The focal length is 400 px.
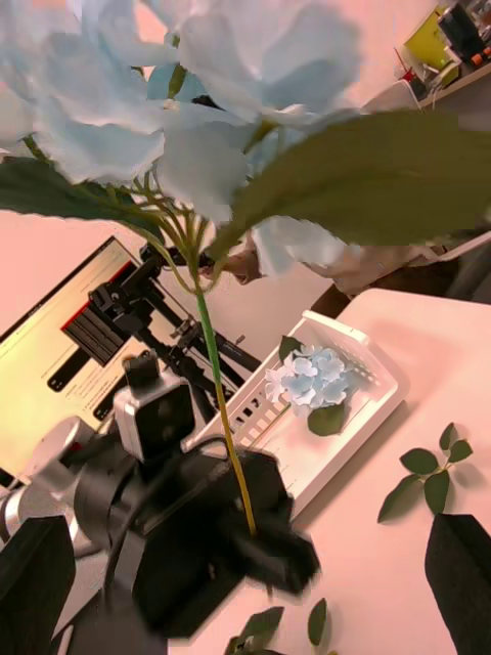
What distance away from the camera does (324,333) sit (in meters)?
0.728

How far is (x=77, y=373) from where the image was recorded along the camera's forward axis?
175.5 centimetres

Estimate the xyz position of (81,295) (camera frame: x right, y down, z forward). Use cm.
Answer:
(-71.5, -15.1, 180.5)

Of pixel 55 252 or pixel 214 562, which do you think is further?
pixel 55 252

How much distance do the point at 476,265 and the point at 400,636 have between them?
1.455 metres

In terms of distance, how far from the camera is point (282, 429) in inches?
31.03

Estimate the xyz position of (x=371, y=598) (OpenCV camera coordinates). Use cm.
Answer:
(14.1, 28.9, 42.7)

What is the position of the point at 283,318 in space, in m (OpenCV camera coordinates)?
(0.254, -0.059, 2.355)

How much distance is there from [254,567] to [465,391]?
414mm

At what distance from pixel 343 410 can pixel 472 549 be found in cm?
60.7

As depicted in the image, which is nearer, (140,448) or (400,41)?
(140,448)

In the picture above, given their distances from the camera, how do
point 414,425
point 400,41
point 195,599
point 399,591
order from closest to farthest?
point 195,599 → point 399,591 → point 414,425 → point 400,41

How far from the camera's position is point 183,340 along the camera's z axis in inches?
42.76

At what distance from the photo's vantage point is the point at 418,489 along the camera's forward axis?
47.2 cm

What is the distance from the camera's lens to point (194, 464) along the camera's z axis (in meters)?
0.253

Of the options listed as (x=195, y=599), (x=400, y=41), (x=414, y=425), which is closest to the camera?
(x=195, y=599)

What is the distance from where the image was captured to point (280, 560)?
21.1 centimetres

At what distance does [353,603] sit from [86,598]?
291.1 centimetres

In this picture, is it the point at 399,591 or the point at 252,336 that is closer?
the point at 399,591

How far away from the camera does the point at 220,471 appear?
0.780 feet

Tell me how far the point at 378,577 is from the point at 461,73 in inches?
78.02

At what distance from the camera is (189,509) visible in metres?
0.221

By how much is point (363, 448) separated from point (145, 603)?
1.477 feet
